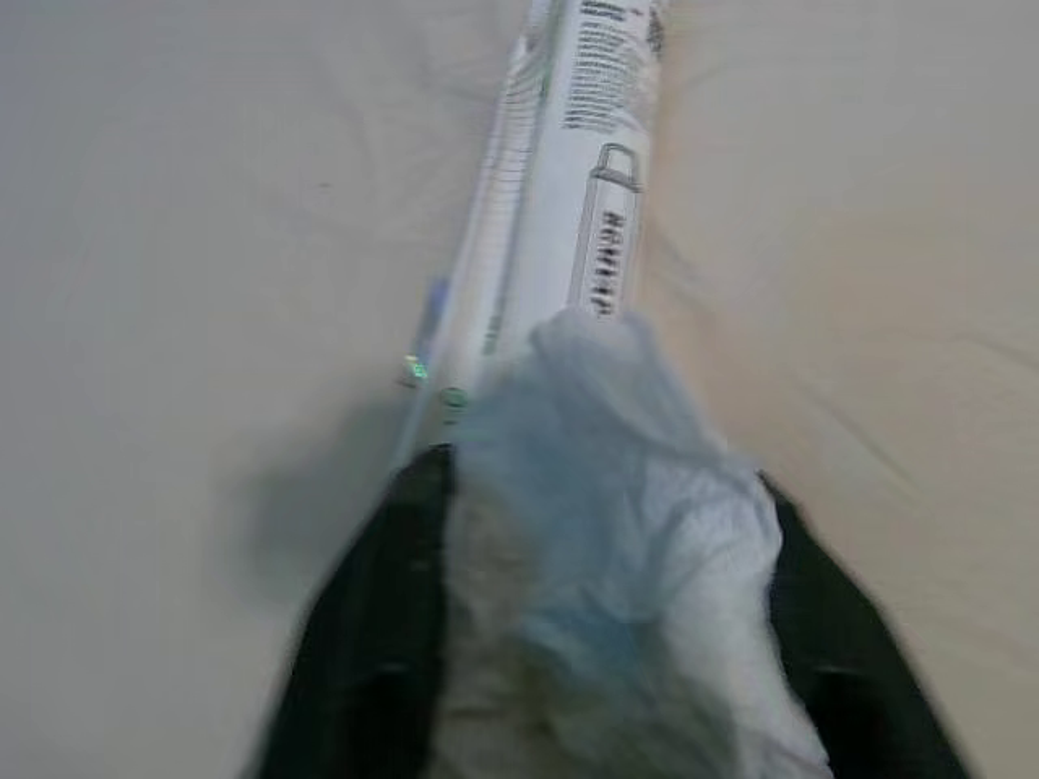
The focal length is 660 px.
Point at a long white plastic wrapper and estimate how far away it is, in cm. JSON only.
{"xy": [549, 242], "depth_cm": 12.3}
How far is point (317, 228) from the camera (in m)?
0.16
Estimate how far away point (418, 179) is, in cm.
16.5
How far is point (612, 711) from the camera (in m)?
0.07
